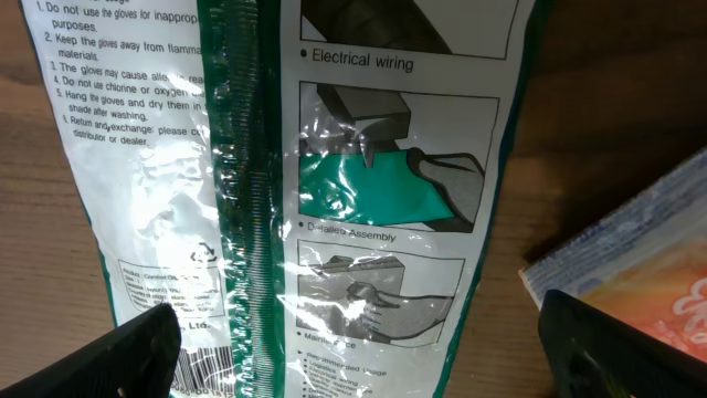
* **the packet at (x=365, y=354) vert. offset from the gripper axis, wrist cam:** Down by 3 cm.
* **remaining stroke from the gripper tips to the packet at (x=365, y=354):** 2 cm.
